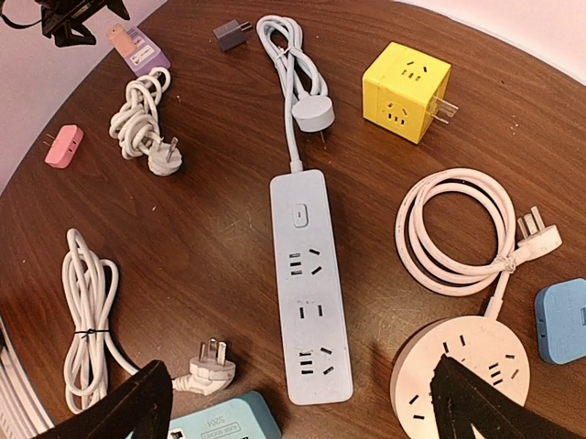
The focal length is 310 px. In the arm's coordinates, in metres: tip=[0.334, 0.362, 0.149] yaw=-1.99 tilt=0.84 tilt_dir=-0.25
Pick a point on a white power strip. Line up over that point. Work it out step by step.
White power strip: pixel (318, 370)
Going straight down, the gripper lands at: (332, 364)
Offset right in the image: about -0.010 m
Offset up in the image: about -0.004 m
Image right, in the arm's axes = (cos(yaw), sin(yaw)) = (cos(-1.99), sin(-1.99)) = (-0.407, -0.913)
Image up, in the arm's axes = (-sin(yaw), cos(yaw)) = (0.913, -0.407)
Move = offset right * image right + offset up * image up = -0.010 * (-0.407, -0.913) + (-0.004) * (0.913, -0.407) = (0.000, 0.011) m
New position = tip + move = (0.334, 0.362) + (0.000, 0.011) = (0.334, 0.373) m
Distance to move = sqrt(0.000^2 + 0.011^2) = 0.011 m
Already lined up (within 0.02 m)? 0.011 < 0.02, so yes
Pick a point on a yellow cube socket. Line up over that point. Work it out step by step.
Yellow cube socket: pixel (406, 81)
Going straight down, the gripper lands at: (332, 364)
Offset right in the image: about 0.074 m
Offset up in the image: about 0.199 m
Image right, in the arm's axes = (cos(yaw), sin(yaw)) = (cos(-1.99), sin(-1.99)) = (-0.407, -0.913)
Image up, in the arm's axes = (-sin(yaw), cos(yaw)) = (0.913, -0.407)
Move = offset right * image right + offset up * image up = 0.074 * (-0.407, -0.913) + 0.199 * (0.913, -0.407) = (0.152, -0.149) m
New position = tip + move = (0.334, 0.362) + (0.152, -0.149) = (0.486, 0.213) m
Distance to move = sqrt(0.152^2 + (-0.149)^2) = 0.213 m
Already lined up (within 0.02 m)? 0.213 >= 0.02, so no
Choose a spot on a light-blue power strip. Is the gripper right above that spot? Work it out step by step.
Light-blue power strip: pixel (241, 418)
Going straight down, the gripper lands at: (332, 364)
Offset right in the image: about -0.064 m
Offset up in the image: about -0.041 m
Image right, in the arm's axes = (cos(yaw), sin(yaw)) = (cos(-1.99), sin(-1.99)) = (-0.407, -0.913)
Image up, in the arm's axes = (-sin(yaw), cos(yaw)) = (0.913, -0.407)
Move = offset right * image right + offset up * image up = -0.064 * (-0.407, -0.913) + (-0.041) * (0.913, -0.407) = (-0.011, 0.075) m
New position = tip + move = (0.334, 0.362) + (-0.011, 0.075) = (0.323, 0.437) m
Distance to move = sqrt((-0.011)^2 + 0.075^2) = 0.076 m
Lined up (within 0.02 m)? 0.076 >= 0.02, so no
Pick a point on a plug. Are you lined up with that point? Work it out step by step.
Plug: pixel (212, 372)
Going straight down, the gripper lands at: (332, 364)
Offset right in the image: about -0.084 m
Offset up in the image: about -0.009 m
Image right, in the arm's axes = (cos(yaw), sin(yaw)) = (cos(-1.99), sin(-1.99)) = (-0.407, -0.913)
Image up, in the arm's axes = (-sin(yaw), cos(yaw)) = (0.913, -0.407)
Move = offset right * image right + offset up * image up = -0.084 * (-0.407, -0.913) + (-0.009) * (0.913, -0.407) = (0.026, 0.080) m
New position = tip + move = (0.334, 0.362) + (0.026, 0.080) = (0.360, 0.442) m
Distance to move = sqrt(0.026^2 + 0.080^2) = 0.084 m
Lined up (within 0.02 m)? 0.084 >= 0.02, so no
